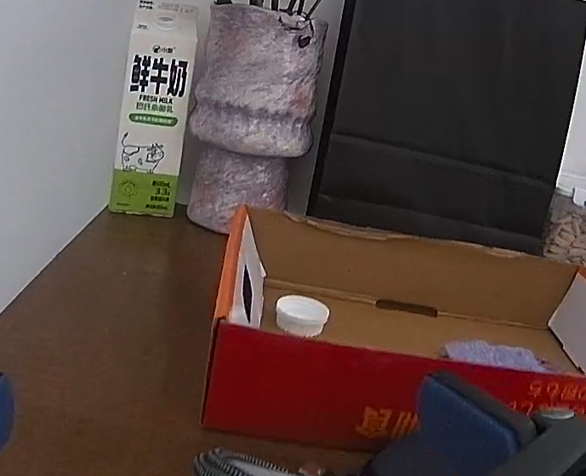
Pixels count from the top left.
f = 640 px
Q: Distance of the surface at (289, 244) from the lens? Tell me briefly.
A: Depth: 0.53 m.
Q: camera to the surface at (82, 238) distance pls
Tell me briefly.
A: Approximately 0.57 m.
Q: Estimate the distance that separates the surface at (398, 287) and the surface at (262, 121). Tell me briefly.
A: Best guess: 0.21 m.
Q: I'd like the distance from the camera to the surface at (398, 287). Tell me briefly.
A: 0.55 m from the camera.
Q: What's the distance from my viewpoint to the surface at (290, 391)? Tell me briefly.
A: Somewhere near 0.33 m.
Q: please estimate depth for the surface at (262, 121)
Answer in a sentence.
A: The camera is 0.61 m from the surface at (262, 121).
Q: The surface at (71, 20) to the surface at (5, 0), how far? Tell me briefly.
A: ~0.09 m
